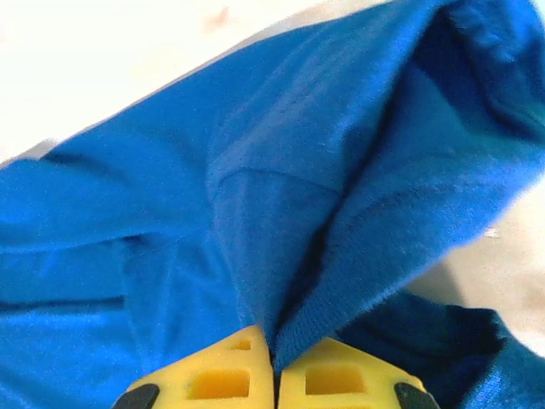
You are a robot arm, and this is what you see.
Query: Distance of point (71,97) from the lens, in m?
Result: 0.262 metres
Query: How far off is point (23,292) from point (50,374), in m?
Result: 0.074 metres
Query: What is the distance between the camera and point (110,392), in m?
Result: 0.270 metres
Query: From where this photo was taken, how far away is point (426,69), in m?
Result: 0.148 metres
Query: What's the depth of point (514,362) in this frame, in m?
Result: 0.125 metres
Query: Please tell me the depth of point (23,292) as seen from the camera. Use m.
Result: 0.307 metres
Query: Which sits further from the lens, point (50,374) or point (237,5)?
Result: point (50,374)
